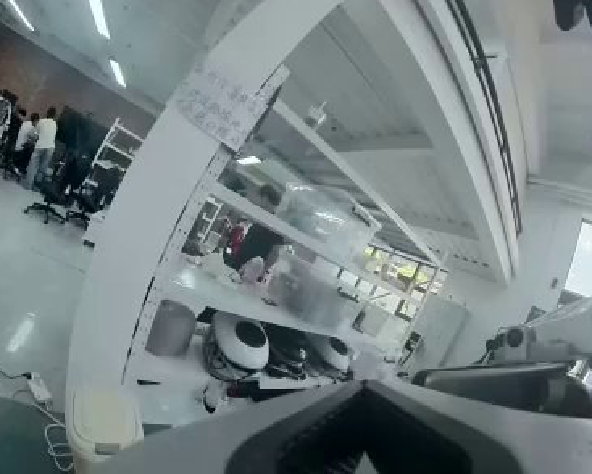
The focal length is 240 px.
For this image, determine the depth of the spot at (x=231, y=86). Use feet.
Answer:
3 feet
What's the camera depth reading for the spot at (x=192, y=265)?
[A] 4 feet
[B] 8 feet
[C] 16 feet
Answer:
[A] 4 feet
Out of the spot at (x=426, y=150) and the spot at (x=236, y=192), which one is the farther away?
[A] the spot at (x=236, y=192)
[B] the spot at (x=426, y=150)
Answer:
[B] the spot at (x=426, y=150)
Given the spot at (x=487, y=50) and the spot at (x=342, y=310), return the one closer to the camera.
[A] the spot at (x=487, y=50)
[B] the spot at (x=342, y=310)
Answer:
[B] the spot at (x=342, y=310)
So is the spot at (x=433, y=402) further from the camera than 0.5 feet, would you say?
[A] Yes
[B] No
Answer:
[B] No
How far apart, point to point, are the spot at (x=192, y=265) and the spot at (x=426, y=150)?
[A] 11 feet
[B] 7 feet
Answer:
[B] 7 feet
